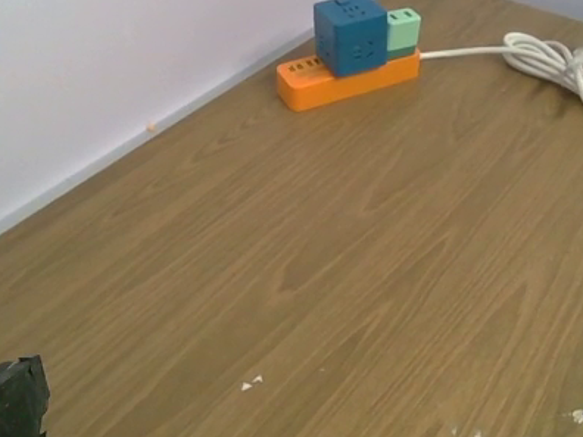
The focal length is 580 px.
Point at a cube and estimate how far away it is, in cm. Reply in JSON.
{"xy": [351, 24], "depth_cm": 56.1}
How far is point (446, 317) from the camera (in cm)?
42.3
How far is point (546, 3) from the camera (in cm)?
80.8
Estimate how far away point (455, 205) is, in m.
0.507
